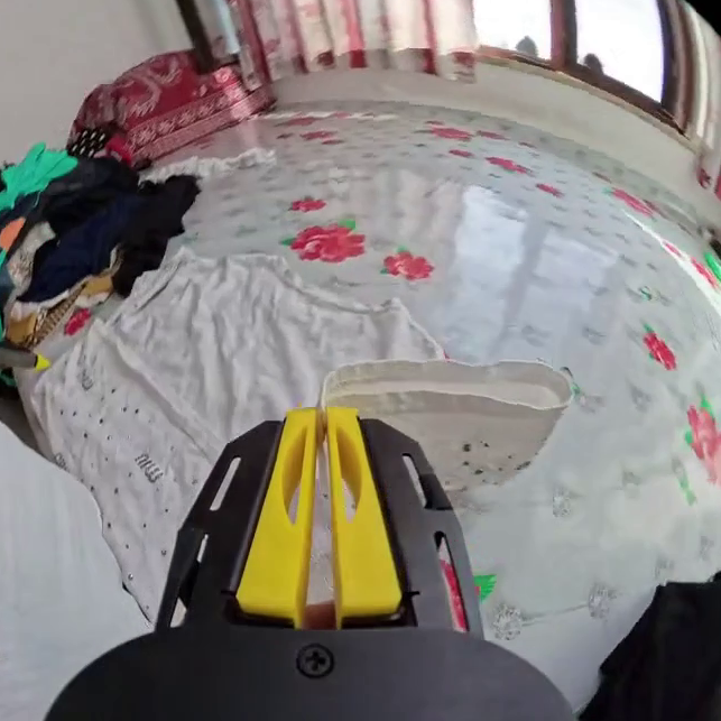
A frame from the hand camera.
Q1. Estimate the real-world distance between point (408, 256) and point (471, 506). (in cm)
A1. About 46.0cm apart.

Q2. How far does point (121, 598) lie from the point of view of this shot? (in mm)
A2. The depth is 208mm.

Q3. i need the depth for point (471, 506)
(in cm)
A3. Somewhere near 31.7cm.

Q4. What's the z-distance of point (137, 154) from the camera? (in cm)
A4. 135.6cm, roughly.

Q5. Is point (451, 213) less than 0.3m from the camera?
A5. no

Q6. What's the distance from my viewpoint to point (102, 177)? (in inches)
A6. It's 31.2in away.

